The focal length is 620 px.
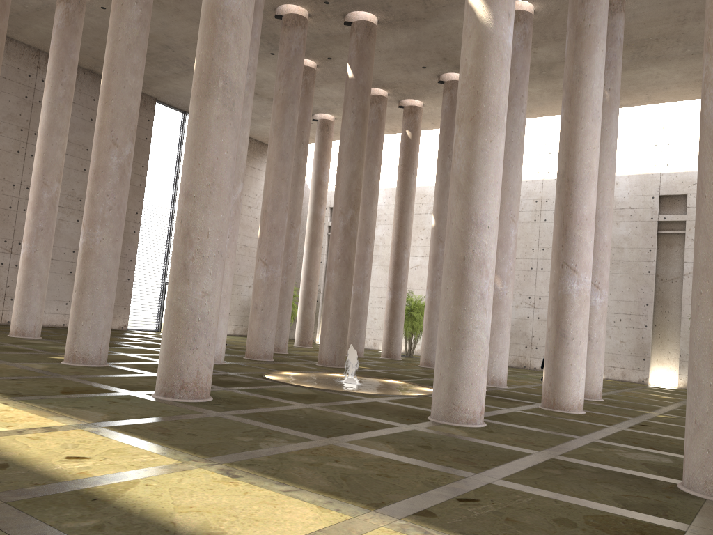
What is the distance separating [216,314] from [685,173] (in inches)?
831

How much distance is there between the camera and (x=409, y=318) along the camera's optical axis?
27.2m

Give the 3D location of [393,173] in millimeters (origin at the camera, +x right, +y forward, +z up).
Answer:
(1864, 31486, 4811)

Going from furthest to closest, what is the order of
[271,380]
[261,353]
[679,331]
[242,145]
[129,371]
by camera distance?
[679,331] → [261,353] → [242,145] → [271,380] → [129,371]

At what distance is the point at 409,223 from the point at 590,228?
12820 mm

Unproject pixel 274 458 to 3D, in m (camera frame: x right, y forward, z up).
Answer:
(-0.78, 5.91, -1.83)

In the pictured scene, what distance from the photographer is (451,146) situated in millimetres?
22001

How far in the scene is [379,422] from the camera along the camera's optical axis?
865 centimetres

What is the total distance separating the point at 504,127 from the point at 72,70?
1444 centimetres

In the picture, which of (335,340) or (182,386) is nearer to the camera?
(182,386)

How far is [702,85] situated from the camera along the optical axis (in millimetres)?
6674

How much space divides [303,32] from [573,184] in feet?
33.2

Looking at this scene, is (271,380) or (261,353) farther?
(261,353)

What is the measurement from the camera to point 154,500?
4327 millimetres

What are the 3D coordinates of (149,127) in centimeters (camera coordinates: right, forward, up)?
(-929, 2769, 626)

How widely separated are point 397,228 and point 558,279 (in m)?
12.8

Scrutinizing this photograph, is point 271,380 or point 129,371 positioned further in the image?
point 271,380

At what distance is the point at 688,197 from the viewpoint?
23557 mm

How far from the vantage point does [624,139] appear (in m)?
25.2

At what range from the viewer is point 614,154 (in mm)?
15654

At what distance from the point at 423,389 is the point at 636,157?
53.7 feet

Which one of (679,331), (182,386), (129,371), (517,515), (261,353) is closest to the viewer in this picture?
(517,515)

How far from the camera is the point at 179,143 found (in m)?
29.4
